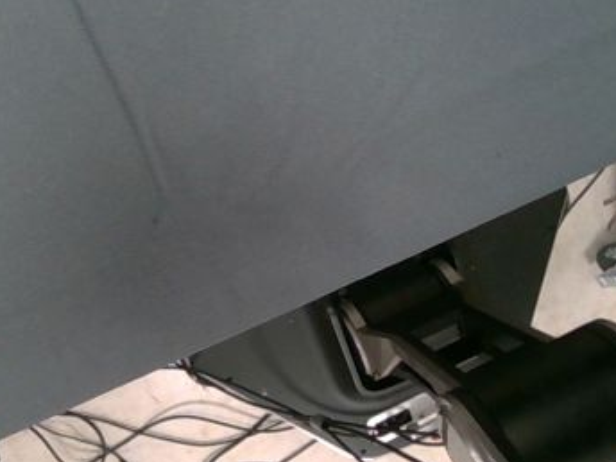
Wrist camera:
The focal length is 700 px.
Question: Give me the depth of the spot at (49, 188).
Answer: ~0.26 m

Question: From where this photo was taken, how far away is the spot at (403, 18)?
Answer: ~0.29 m

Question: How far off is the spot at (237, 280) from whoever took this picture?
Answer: ~0.30 m

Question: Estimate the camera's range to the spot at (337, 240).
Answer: ~0.31 m

